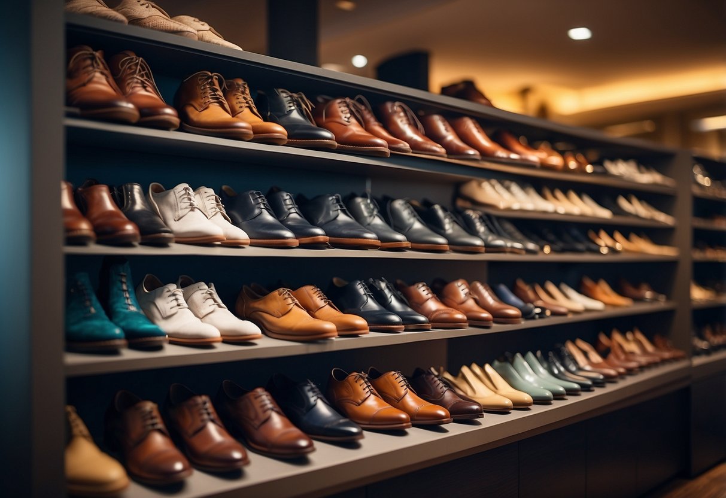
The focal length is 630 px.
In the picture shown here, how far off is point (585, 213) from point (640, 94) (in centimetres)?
416

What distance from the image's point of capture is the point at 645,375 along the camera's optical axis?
3.46 m

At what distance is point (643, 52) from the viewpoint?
5.75 metres

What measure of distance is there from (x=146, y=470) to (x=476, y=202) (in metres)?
2.01

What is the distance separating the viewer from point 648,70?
6.36 meters

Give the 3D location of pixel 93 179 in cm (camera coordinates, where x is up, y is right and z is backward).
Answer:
(21, -83, -194)

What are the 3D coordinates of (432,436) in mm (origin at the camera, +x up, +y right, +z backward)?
(-643, 239, -2172)

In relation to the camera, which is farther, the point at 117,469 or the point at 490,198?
the point at 490,198

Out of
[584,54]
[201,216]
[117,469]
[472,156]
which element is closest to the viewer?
[117,469]

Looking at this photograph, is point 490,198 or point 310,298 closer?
point 310,298

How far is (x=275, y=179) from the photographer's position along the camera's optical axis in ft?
8.25

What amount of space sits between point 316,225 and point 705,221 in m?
3.36

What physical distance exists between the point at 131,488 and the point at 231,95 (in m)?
1.25

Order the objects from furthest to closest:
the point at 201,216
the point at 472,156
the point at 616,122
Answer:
1. the point at 616,122
2. the point at 472,156
3. the point at 201,216

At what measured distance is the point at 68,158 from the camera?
203cm

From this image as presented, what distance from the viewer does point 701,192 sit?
430 cm

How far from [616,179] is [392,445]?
91.4 inches

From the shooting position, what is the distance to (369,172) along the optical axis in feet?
8.75

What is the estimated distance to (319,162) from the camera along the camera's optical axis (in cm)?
237

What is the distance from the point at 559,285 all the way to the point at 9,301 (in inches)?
118

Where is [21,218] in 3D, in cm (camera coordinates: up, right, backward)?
(8, -85, -156)

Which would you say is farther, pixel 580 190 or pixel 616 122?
pixel 616 122

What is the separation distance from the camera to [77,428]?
68.1 inches
